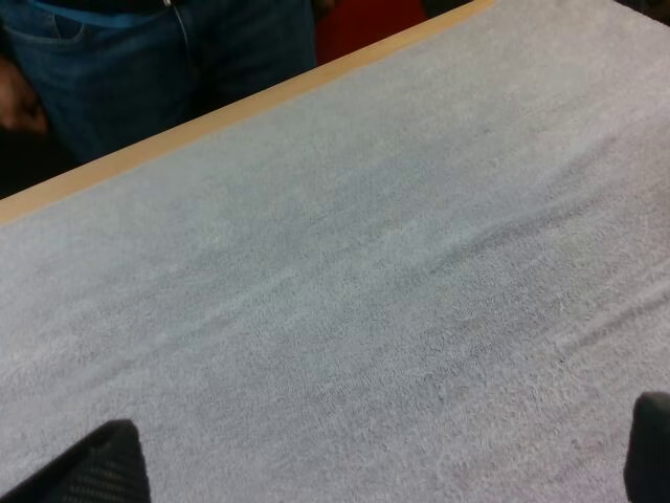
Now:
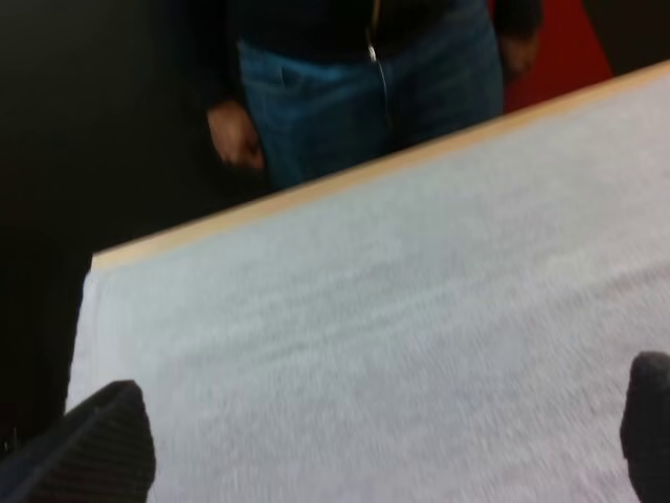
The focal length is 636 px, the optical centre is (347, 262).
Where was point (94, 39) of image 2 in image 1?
out of view
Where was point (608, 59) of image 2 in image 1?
out of view
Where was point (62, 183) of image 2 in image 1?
out of view
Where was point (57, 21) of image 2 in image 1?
out of view
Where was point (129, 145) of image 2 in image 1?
out of view
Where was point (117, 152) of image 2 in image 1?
out of view
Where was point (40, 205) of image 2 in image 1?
out of view
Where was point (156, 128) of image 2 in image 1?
out of view
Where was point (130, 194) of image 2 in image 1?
out of view
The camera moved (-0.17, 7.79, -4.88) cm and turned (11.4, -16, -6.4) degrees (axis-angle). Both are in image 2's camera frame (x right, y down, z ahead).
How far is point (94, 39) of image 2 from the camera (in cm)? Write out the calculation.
Match in image 1: out of view, so can't triangulate
Estimated depth ≈ 100.5 cm
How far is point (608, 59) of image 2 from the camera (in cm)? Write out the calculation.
Match in image 1: out of view, so can't triangulate
Estimated depth ≈ 111.1 cm
